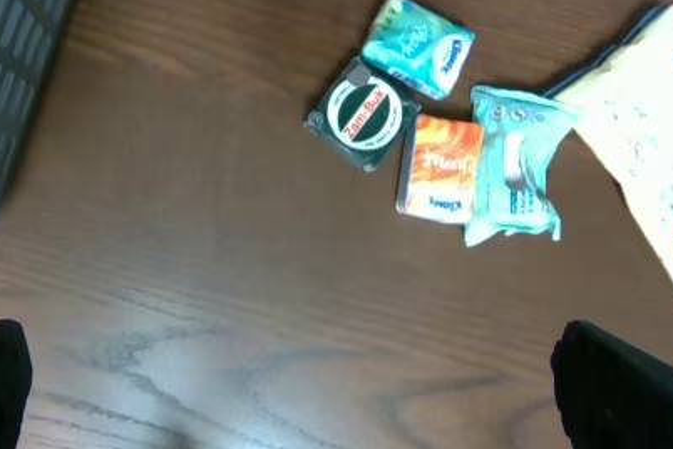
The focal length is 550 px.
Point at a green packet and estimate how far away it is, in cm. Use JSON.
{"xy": [362, 116], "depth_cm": 40.3}
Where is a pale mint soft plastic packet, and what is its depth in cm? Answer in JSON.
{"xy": [526, 121], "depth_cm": 40.1}
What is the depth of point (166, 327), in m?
0.405
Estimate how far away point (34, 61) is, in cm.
35.1
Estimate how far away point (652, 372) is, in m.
0.072
